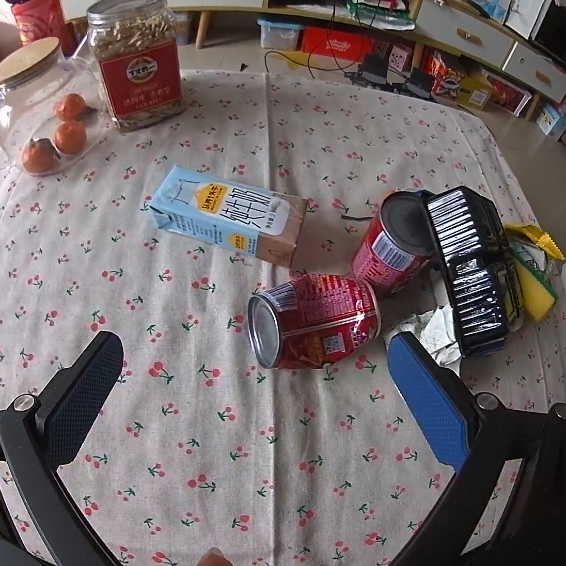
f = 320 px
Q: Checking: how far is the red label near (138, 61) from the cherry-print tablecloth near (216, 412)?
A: around 30.8 cm
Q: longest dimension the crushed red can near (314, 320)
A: around 9.0 cm
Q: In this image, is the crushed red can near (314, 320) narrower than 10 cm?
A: yep
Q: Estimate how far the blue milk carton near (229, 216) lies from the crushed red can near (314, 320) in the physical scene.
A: around 9.2 cm
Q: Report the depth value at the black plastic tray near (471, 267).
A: around 16.6 cm
